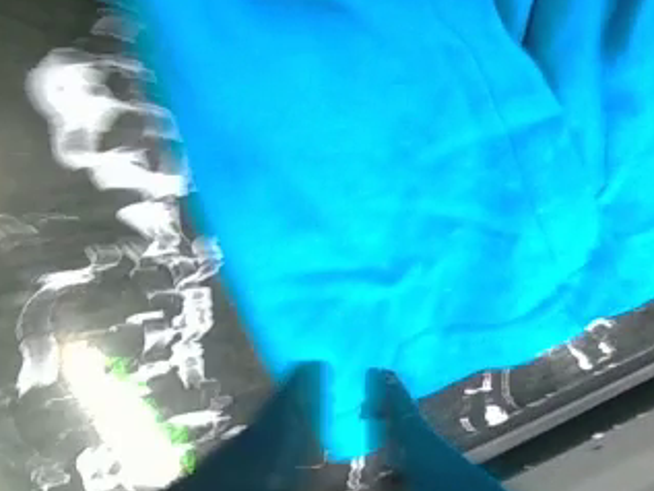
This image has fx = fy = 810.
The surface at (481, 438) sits 32 cm from the camera.
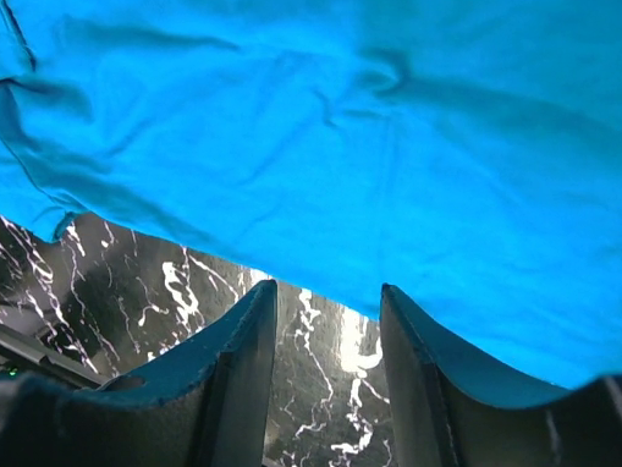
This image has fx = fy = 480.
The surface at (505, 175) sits 17 cm from the camera.
